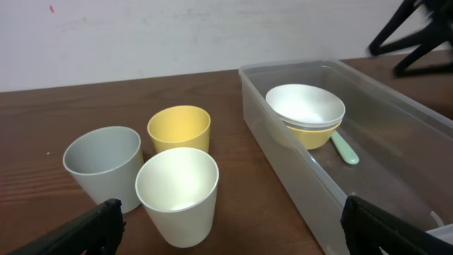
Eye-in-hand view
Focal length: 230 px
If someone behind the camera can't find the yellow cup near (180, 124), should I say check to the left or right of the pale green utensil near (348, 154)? left
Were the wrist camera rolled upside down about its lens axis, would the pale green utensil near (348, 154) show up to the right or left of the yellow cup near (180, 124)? left
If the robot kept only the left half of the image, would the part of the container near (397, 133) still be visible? no
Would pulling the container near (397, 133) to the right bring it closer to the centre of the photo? no
